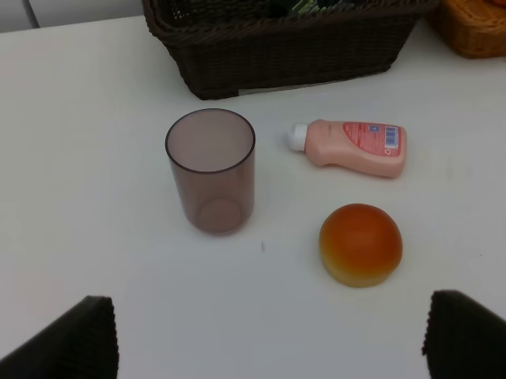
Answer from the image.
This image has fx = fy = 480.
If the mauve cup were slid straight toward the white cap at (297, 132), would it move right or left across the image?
Right
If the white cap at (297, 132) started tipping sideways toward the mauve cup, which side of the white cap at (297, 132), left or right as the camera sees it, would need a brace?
Left
